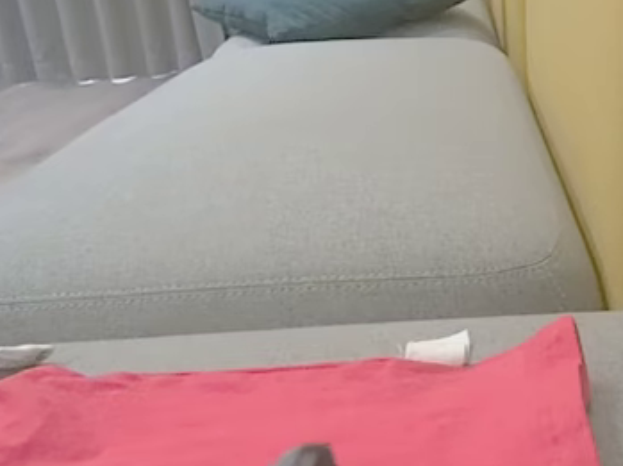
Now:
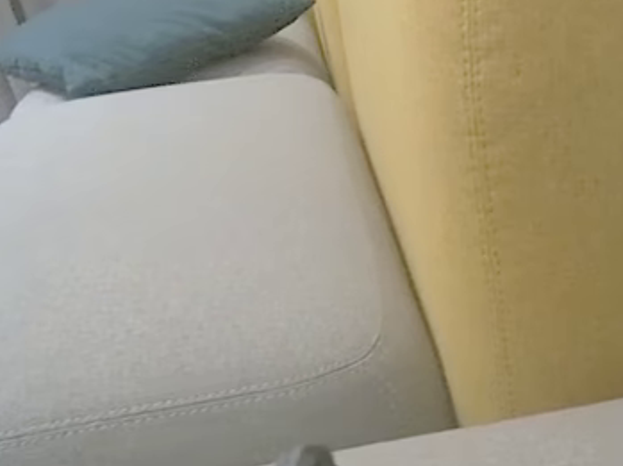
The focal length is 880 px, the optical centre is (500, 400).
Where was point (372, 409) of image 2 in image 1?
[543, 305]
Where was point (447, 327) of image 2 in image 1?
[619, 243]
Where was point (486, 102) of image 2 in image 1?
out of view
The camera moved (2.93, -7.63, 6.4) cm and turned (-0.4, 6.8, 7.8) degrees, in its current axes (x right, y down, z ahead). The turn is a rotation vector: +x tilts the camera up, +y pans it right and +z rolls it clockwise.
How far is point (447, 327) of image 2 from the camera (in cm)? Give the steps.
In image 1: (619, 243)
Lens distortion: small
Corrected for the turn = (619, 243) rotated by (0.4, -6.8, -7.8) degrees = (492, 230)
Parallax in y = 230 − 327 = -97 px
Pixels from centre = 230 − 400 = -170 px
Depth = (focal length × move down − pixels from centre × move ahead) ÷ parallax = (880 × (-7.63) − (-170) × 6.4) ÷ (-97) = (-6714.4 − (-1088)) ÷ (-97) = -5626.4 ÷ (-97) = 58.0 cm
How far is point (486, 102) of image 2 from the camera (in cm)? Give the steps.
In image 1: out of view, so can't triangulate
Estimated depth ≈ 45.1 cm
